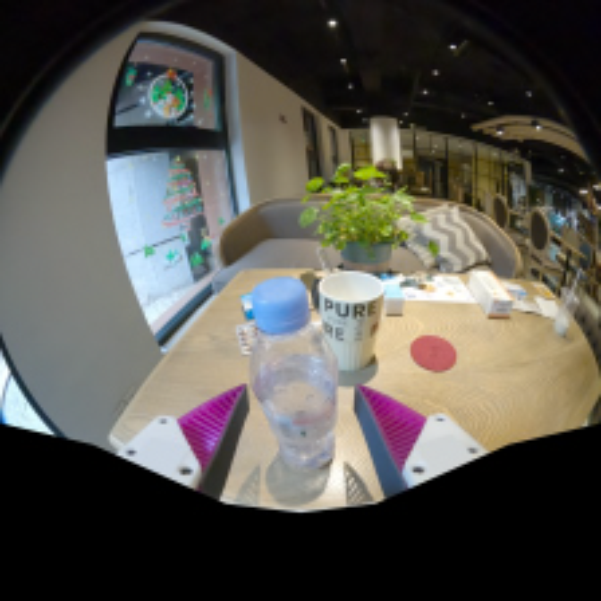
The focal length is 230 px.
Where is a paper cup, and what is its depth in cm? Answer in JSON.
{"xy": [350, 320], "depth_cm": 29.3}
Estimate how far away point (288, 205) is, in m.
1.484
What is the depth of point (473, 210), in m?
1.213
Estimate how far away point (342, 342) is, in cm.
31.7
